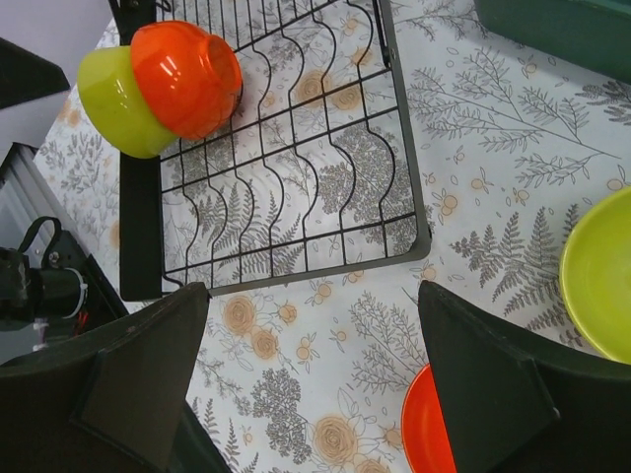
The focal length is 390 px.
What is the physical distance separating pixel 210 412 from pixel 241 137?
0.289 m

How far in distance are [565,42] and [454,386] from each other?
267mm

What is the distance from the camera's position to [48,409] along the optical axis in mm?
62

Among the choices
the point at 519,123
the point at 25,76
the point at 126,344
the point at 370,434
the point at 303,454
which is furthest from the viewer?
the point at 303,454

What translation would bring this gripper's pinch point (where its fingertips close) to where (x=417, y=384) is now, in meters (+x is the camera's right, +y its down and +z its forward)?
(0.067, 0.074, 0.101)

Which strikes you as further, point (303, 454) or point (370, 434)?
point (303, 454)

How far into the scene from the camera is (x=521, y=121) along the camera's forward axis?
0.294 m

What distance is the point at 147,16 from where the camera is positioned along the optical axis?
18.01 inches

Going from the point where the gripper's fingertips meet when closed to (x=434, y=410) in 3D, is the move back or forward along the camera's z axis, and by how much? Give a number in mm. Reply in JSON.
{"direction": "forward", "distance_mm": 110}

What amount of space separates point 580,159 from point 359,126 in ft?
0.577

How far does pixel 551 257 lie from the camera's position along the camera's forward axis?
0.274 meters

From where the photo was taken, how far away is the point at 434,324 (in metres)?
0.130

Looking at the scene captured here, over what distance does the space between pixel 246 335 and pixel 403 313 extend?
159mm

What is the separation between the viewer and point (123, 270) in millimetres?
372

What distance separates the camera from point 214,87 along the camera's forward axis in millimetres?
348

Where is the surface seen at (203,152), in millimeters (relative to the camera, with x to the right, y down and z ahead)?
(-128, -101, 440)

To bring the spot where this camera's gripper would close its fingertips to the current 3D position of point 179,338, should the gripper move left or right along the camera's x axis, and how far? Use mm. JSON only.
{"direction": "left", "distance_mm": 41}

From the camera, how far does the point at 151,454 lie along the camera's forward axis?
0.327ft

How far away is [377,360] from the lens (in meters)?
0.322

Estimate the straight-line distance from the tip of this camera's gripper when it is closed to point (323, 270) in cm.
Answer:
16.2

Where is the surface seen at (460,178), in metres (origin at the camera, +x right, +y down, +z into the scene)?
(0.116, -0.050, 0.309)

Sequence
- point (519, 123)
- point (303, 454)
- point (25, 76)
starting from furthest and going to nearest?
point (303, 454)
point (519, 123)
point (25, 76)

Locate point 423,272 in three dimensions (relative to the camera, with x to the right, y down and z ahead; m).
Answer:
(0.087, 0.026, 0.314)

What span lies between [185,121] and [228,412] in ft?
0.932

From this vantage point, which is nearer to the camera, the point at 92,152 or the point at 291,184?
the point at 291,184

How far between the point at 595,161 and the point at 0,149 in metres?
0.798

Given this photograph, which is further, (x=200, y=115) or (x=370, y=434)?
(x=200, y=115)
